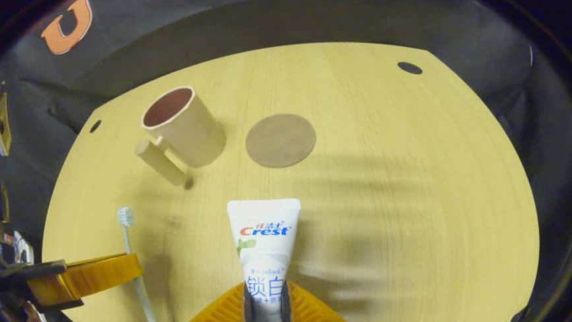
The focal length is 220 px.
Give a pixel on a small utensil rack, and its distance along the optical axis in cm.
I can't find the small utensil rack in this picture.
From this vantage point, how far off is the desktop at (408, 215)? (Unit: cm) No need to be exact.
19 centimetres
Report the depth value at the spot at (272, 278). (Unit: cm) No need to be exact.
11 centimetres
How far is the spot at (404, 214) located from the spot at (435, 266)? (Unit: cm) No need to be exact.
8 centimetres
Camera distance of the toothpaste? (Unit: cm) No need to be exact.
12 centimetres
